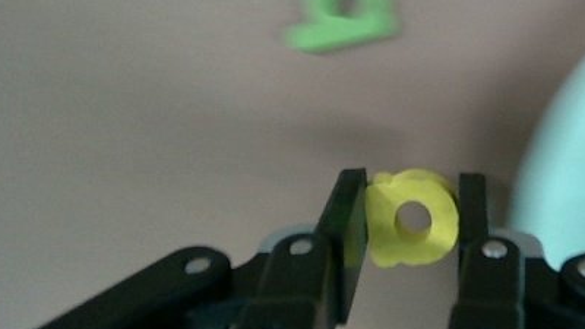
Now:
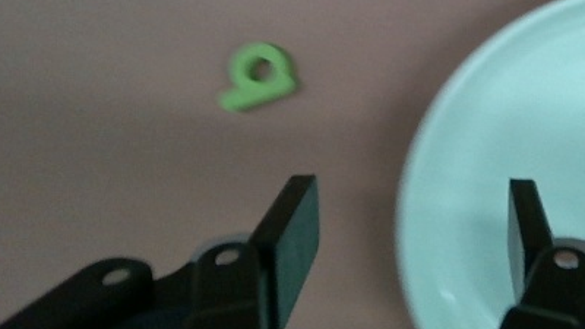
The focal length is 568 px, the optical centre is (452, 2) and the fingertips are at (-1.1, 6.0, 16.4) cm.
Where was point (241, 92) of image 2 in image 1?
[319, 28]
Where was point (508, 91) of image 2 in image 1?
out of view
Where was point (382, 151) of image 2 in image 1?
[497, 126]
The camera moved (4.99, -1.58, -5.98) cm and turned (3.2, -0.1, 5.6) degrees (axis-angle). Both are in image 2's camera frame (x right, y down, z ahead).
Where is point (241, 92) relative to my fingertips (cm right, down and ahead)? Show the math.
In image 1: (319, 28)
Lens distortion: small
Corrected for the turn = (319, 28) rotated by (-3.2, 0.1, -5.6) degrees = (324, 73)
Parallax in x = 324 - 241 = 83 px
Pixels from centre = 324 - 452 = -128 px
Depth = (focal length * move right - pixels from centre * move ahead) / parallax = (568 * 4.99 - (-128) * (-5.98)) / 83 = (2834.32 - 765.44) / 83 = 2068.88 / 83 = 24.9 cm
Right of the camera = (x - centre x) * depth / focal length = (241 - 452) * 24.9 / 568 = -9.2 cm
Down from the camera = (y - centre y) * depth / focal length = (92 - 2) * 24.9 / 568 = 3.9 cm
From the fingertips = (right, down, depth) - fingertips = (-9.2, 3.9, 24.9) - (-1.1, 6.0, 16.4) = (-8.1, -2.1, 8.5) cm
Would the fingertips close on that exact spot? no
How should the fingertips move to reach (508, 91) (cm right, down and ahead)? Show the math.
In image 1: out of view, so can't triangulate
Estimated depth: about 23.9 cm
Right of the camera = (x - centre x) * depth / focal length = (508 - 452) * 23.9 / 568 = 2.4 cm
Down from the camera = (y - centre y) * depth / focal length = (91 - 2) * 23.9 / 568 = 3.7 cm
From the fingertips = (right, down, depth) - fingertips = (2.4, 3.7, 23.9) - (-1.1, 6.0, 16.4) = (3.5, -2.3, 7.5) cm
Would the fingertips close on that exact spot? no
